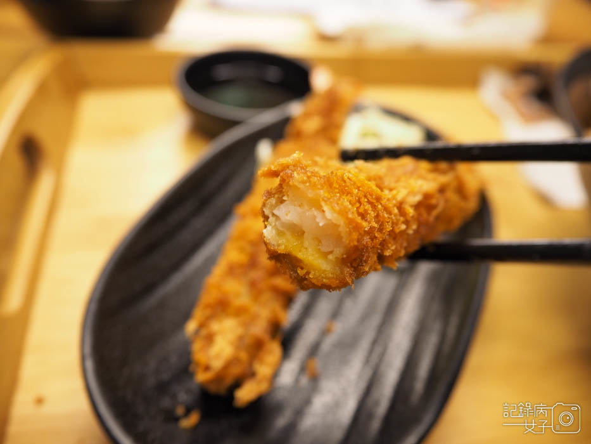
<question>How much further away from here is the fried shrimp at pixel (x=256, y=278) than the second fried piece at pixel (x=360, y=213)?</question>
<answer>83mm</answer>
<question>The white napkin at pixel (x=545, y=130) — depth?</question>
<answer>354mm</answer>
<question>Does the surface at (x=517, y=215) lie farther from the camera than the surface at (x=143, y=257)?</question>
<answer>yes</answer>
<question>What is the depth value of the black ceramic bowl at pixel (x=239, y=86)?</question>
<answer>349mm</answer>
